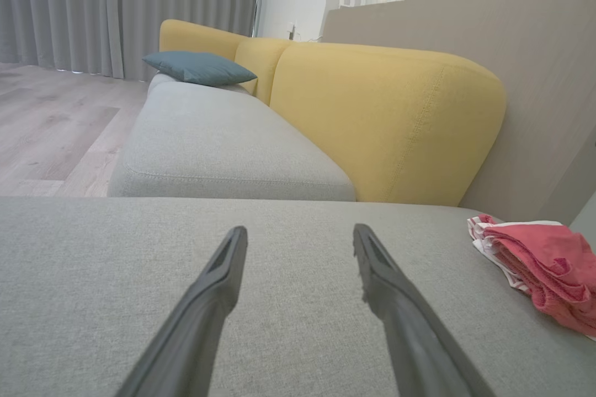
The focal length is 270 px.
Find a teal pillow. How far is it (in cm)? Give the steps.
Pixel: (199, 68)
Endpoints: (144, 60), (255, 75)
Apparent size = sqrt((255 - 144)^2 + (75 - 60)^2) = 112 px
Actual size ≈ 64.3 cm
Distance from the camera = focal length * actual size / apparent size = 270 * 64.3 / 112 = 155.0 cm
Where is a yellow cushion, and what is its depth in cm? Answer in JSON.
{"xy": [398, 109], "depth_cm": 64.2}
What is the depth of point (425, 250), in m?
0.378
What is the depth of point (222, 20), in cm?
305.9
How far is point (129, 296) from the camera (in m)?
0.217
